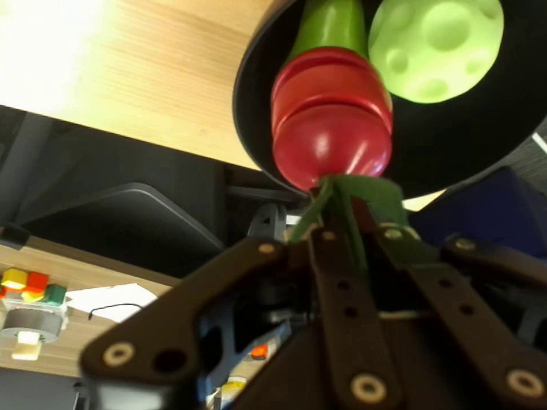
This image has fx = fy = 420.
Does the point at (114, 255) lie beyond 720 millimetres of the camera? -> yes
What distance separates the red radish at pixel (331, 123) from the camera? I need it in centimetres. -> approximately 15.9 centimetres
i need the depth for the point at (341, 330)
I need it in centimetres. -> approximately 8.0 centimetres
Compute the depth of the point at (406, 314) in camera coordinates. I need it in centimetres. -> approximately 9.4 centimetres
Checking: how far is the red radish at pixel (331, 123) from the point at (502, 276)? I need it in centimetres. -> approximately 8.0 centimetres
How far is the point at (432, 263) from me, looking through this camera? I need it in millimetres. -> approximately 106 millimetres
